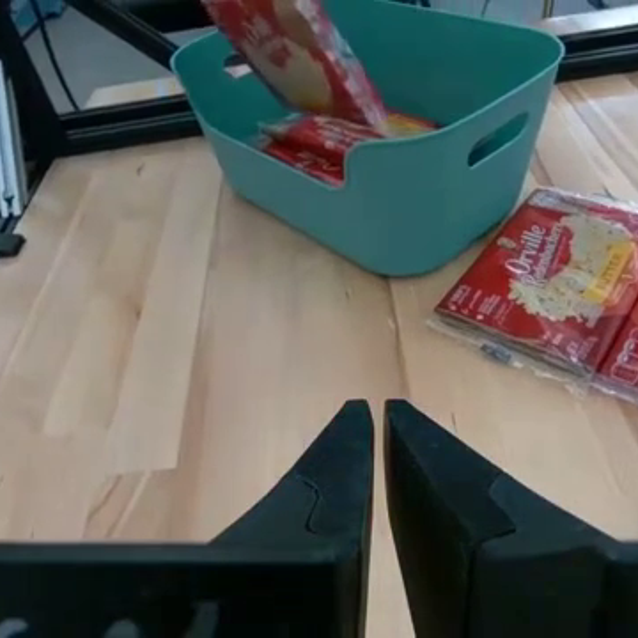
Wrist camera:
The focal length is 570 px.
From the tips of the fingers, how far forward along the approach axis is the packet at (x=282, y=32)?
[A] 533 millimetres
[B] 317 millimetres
B
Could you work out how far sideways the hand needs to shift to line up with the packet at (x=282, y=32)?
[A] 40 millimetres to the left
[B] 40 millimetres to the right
A
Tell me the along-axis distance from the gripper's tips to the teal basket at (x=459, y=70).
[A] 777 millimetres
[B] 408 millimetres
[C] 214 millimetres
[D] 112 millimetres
B
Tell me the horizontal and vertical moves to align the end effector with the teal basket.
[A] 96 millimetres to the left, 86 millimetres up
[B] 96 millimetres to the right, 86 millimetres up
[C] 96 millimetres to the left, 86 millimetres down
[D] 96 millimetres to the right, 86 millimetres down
B
